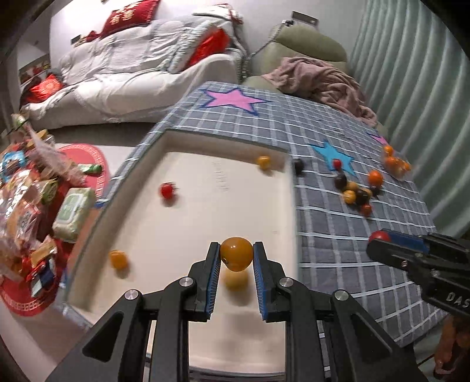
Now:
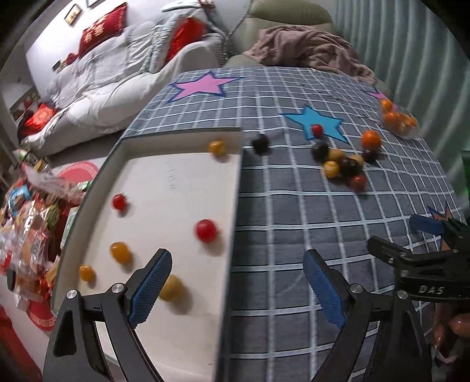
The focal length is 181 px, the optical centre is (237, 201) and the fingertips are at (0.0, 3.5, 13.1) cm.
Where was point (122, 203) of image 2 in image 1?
[170, 193]
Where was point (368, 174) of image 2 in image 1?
[371, 204]
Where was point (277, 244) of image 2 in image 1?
[315, 248]
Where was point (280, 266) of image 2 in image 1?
[320, 264]
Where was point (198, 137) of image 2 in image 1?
[246, 148]
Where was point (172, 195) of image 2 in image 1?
[223, 196]
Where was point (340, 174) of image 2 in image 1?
[354, 202]
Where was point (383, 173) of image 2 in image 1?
[382, 205]
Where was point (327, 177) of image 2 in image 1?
[346, 202]
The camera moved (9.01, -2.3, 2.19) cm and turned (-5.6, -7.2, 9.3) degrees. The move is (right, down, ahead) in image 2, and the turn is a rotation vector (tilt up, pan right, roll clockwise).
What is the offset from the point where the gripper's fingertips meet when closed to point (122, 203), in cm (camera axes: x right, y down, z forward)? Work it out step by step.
Same point in image 1: (170, 193)
Lens distortion: too large to triangulate
Estimated depth ≈ 19.7 cm
Right of the camera ≈ -14.6 cm
Down from the camera ≈ 0.3 cm
From the fingertips = (right, down, depth) - fingertips = (-14.6, 0.3, 19.7) - (0.0, 3.5, 13.1) = (-14.6, -3.2, 6.6) cm
Is that point where the fingertips would close? no
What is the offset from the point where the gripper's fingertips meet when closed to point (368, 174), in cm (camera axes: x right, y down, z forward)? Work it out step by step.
Same point in image 1: (371, 204)
Lens distortion: too large to triangulate
Estimated depth ≈ 21.5 cm
Right of the camera ≈ 19.5 cm
Down from the camera ≈ -4.0 cm
From the fingertips = (right, down, depth) - fingertips = (19.5, -4.0, 21.5) - (0.0, 3.5, 13.1) = (19.5, -7.5, 8.4) cm
Is that point where the fingertips would close? no
